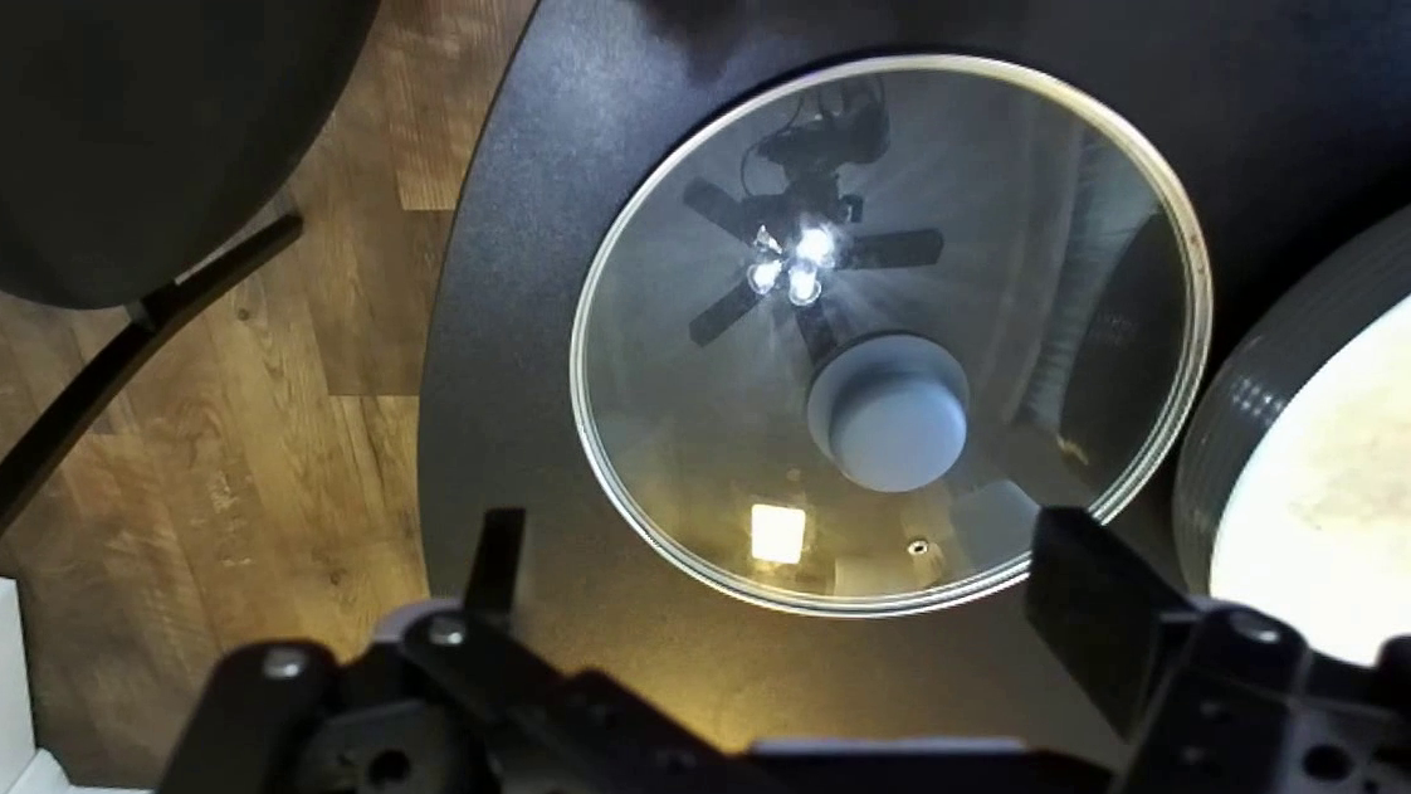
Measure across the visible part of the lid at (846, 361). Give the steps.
Actual span ≈ 26.8 cm
Edge pixels: (620, 510), (1160, 156)
Apparent span = √((1160 − 620)² + (510 − 156)²) = 646 px
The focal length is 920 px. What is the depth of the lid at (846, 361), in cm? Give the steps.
Distance from the camera = focal length × actual span / apparent span = 920 × 26.8 / 646 = 38.2 cm
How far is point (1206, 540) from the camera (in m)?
0.37
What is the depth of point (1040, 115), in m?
0.35
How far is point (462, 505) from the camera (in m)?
0.47
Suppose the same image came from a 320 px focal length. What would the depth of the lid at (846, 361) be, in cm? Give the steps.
Distance from the camera = focal length × actual span / apparent span = 320 × 26.8 / 646 = 13.3 cm
